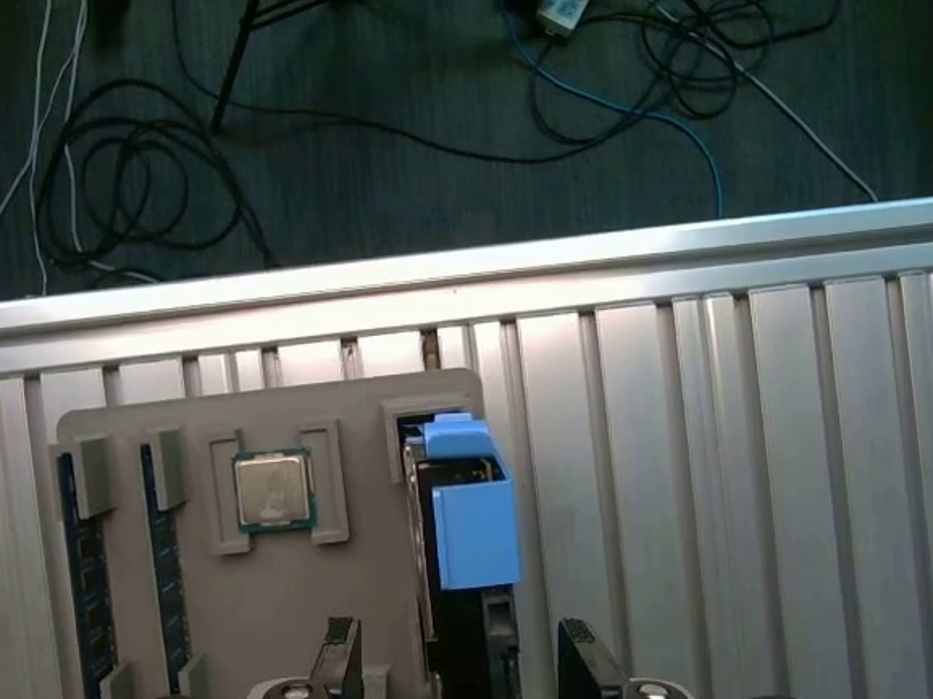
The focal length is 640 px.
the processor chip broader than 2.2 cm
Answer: Yes
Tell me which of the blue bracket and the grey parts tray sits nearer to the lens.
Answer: The closer one is the blue bracket.
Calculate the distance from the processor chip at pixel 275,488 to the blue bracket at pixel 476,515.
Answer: Around 16.2 cm.
